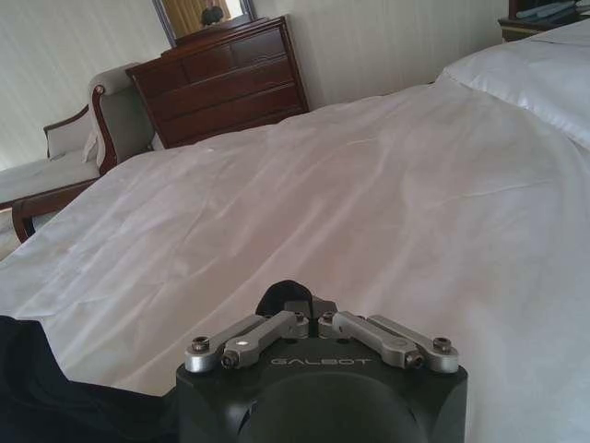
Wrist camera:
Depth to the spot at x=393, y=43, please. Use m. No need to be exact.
2.7 m

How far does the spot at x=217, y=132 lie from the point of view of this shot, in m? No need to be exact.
2.7 m

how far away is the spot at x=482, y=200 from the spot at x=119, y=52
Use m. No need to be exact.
3.2 m

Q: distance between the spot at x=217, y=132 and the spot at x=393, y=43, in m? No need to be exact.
1.5 m

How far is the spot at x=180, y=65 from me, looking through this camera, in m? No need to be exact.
2.4 m

